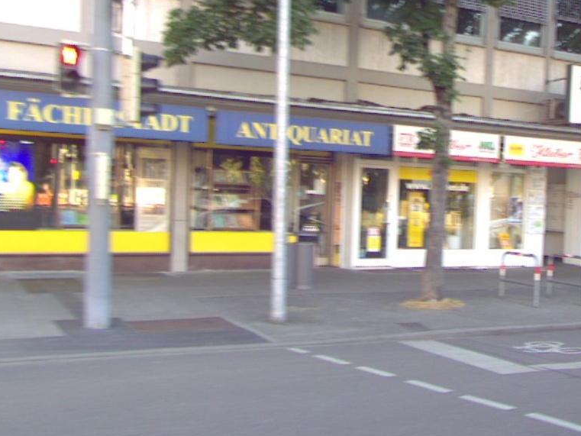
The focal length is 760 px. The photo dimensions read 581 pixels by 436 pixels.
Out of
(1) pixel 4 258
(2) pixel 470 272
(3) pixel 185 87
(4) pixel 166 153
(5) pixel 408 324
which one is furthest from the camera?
(2) pixel 470 272

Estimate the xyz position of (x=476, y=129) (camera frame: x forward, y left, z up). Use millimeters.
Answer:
(15125, -3790, 1718)

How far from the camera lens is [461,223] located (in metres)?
17.7

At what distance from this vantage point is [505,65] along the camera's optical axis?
1734 centimetres

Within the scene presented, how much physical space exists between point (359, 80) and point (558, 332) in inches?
299

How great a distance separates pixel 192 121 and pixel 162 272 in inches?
112

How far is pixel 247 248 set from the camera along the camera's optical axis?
14898 mm

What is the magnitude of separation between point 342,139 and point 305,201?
3494mm

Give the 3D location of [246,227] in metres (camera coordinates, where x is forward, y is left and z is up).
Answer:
(15.40, 0.86, -0.20)

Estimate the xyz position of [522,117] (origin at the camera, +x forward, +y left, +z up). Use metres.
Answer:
(17.68, -5.54, 2.31)

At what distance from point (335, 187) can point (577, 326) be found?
677 cm

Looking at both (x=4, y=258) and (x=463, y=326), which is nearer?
(x=463, y=326)

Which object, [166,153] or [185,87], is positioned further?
[166,153]

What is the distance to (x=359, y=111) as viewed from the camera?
45.3 ft

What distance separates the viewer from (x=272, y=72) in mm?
15027

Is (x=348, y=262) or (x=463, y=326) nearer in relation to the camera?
(x=463, y=326)

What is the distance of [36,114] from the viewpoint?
38.4 ft

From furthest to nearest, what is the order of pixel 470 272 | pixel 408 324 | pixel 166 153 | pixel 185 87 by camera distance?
1. pixel 470 272
2. pixel 166 153
3. pixel 185 87
4. pixel 408 324

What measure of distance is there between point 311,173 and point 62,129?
666 centimetres

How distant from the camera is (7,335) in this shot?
839 cm

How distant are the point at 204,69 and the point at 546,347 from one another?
27.9 feet

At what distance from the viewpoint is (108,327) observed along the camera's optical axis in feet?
29.4

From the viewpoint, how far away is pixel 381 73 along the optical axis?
628 inches
